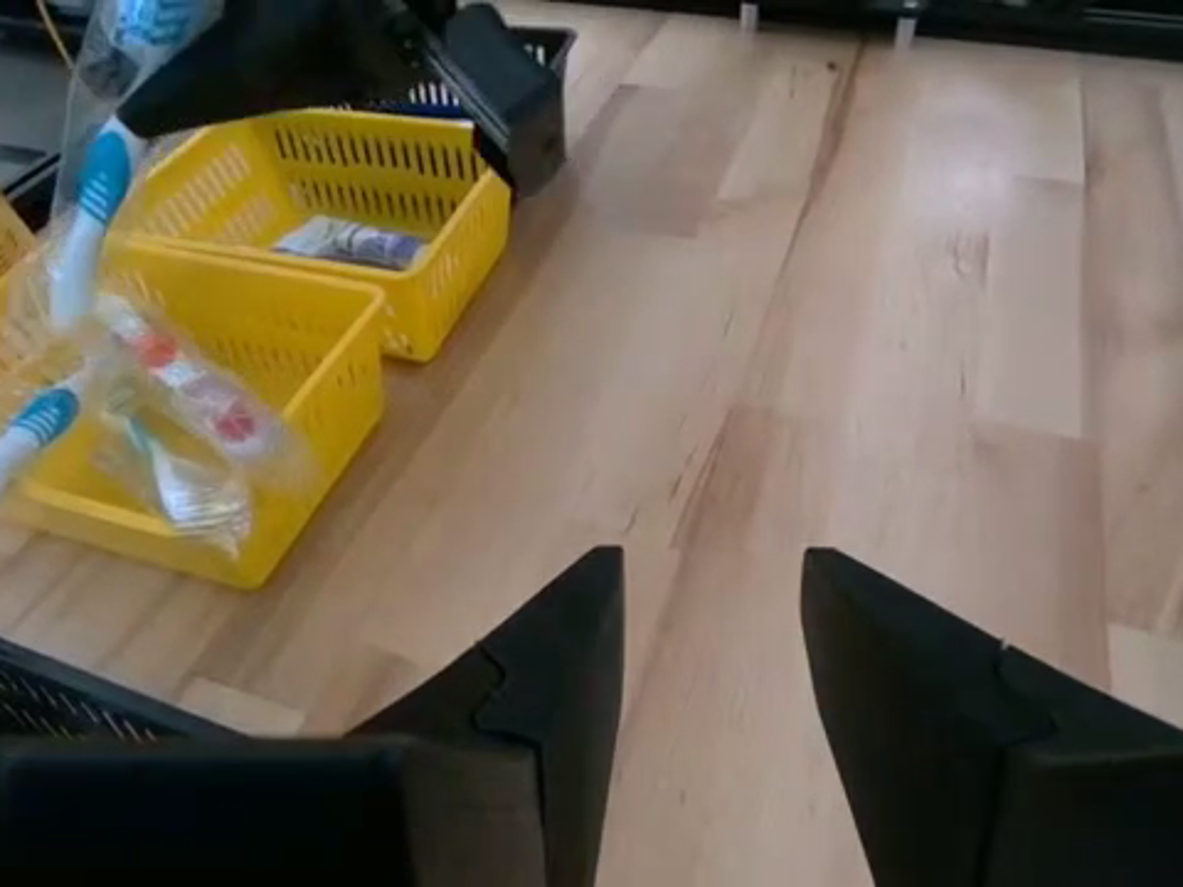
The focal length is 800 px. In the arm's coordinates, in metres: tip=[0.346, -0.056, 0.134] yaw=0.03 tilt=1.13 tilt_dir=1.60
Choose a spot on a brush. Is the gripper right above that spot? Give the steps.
Brush: pixel (97, 171)
Where the gripper would land: below the image
Offset right in the image ≈ -0.174 m
Offset up in the image ≈ 0.159 m
Image right, in the arm's axes = (cos(yaw), sin(yaw)) = (cos(0.03), sin(0.03)) = (1.000, 0.030)
Image up, in the arm's axes = (-sin(yaw), cos(yaw)) = (-0.030, 1.000)
Move = offset right × image right + offset up × image up = -0.174 × (1.000, 0.030) + 0.159 × (-0.030, 1.000) = (-0.179, 0.154) m
New position = tip + move = (0.346, -0.056) + (-0.179, 0.154) = (0.167, 0.098) m
Distance to move = √((-0.179)² + 0.154²) = 0.236 m
Lined up (within 0.02 m)? 0.236 ≥ 0.02, so no
